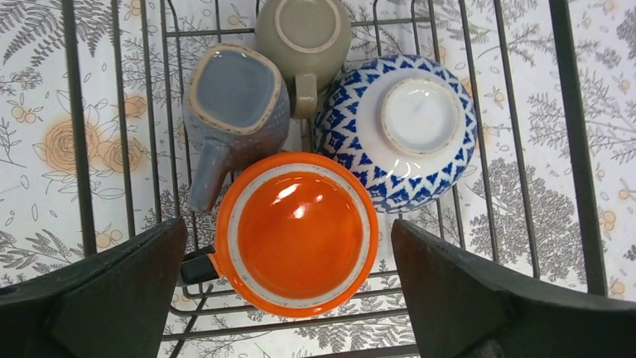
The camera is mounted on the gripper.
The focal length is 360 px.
**To get to the dish rack located at (x=421, y=20), must the orange mug move right or left in the picture?**
right

**Is the orange mug wider than a width of 10 cm?**
nope

**To get the blue-and-white patterned bowl located at (x=395, y=130) over to the orange mug, would it have to go right or left in the image?**
left

